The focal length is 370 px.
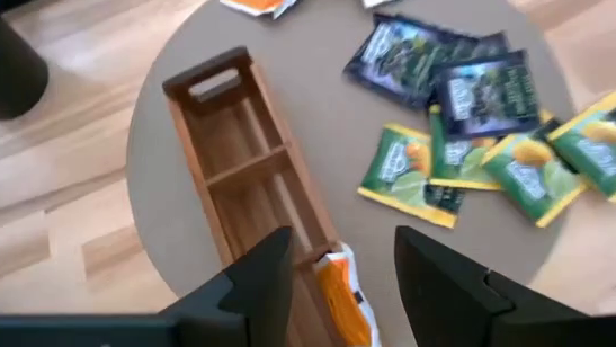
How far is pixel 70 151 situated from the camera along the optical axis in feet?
1.133

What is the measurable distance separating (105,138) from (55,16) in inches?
6.68

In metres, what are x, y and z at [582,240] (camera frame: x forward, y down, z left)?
(0.257, 0.048, -0.199)

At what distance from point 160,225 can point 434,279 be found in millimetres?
278

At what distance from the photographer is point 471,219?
0.273 metres

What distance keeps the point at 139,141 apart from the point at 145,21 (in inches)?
5.21

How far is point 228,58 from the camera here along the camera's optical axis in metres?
0.275

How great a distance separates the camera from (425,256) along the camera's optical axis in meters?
0.081

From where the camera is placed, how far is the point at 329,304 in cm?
25.8

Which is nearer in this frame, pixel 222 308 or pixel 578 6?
pixel 222 308

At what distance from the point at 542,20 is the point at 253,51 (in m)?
0.255

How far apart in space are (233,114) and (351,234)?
14.5 cm

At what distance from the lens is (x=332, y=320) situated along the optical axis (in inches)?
10.12

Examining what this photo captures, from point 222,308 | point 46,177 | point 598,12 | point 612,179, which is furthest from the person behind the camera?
point 46,177

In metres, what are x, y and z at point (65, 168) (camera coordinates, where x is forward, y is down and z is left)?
(0.341, -0.005, 0.226)

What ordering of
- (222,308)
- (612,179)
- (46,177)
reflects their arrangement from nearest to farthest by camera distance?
(222,308) < (612,179) < (46,177)

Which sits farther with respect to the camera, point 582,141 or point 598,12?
point 598,12

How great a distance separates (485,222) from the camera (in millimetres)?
271

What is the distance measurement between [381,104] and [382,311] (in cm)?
16.7

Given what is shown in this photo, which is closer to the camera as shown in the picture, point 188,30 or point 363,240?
point 363,240

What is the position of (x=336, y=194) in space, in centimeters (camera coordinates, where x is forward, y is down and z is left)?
(29.4, 1.7, -2.3)

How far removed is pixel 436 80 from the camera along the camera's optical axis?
0.289 metres

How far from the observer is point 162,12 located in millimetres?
376
